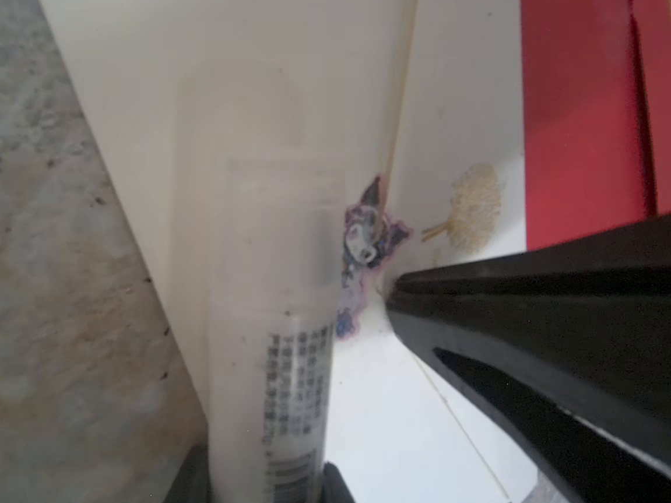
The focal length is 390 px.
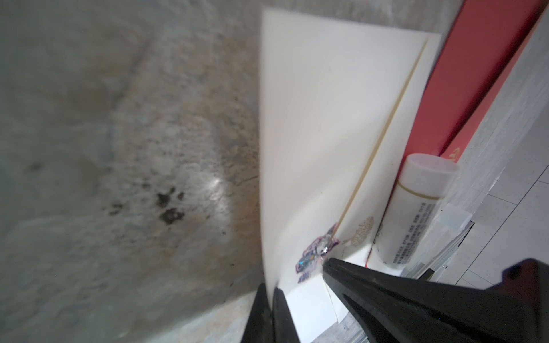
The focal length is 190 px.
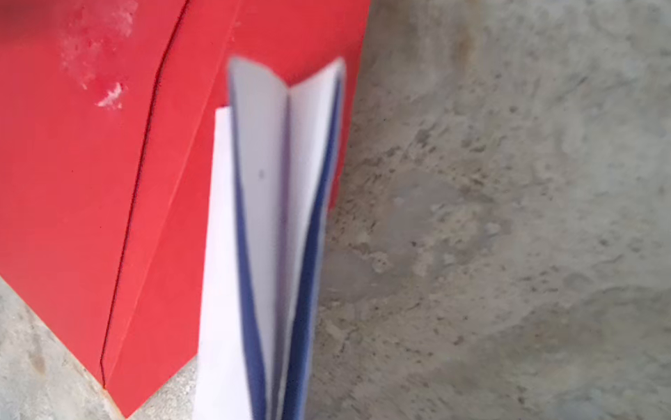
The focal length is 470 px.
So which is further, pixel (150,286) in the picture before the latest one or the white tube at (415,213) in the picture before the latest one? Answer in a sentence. Of pixel (150,286) in the picture before the latest one and the white tube at (415,213) in the picture before the latest one, the one sitting further away is the white tube at (415,213) in the picture before the latest one.
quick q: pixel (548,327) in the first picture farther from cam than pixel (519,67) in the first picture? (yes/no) no
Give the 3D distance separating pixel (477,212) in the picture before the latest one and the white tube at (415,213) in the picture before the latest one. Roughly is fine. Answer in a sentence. The straight-line distance between pixel (477,212) in the picture before the latest one and the white tube at (415,213) in the picture before the latest one is 59 cm.
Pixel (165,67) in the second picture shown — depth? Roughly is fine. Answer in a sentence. Looking through the camera, pixel (165,67) in the second picture shown is about 4 cm away.
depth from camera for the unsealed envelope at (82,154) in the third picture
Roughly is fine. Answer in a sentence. Looking through the camera, the unsealed envelope at (82,154) in the third picture is about 16 cm away.
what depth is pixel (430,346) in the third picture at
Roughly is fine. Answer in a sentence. In camera coordinates, pixel (430,346) in the third picture has a depth of 12 cm.
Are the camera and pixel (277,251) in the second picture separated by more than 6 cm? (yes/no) yes
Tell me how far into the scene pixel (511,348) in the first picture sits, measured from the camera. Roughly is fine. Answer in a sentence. The camera is separated from pixel (511,348) in the first picture by 8 cm.
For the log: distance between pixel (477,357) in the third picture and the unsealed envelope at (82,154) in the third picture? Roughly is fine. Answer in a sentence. The direct distance between pixel (477,357) in the third picture and the unsealed envelope at (82,154) in the third picture works out to 14 cm.
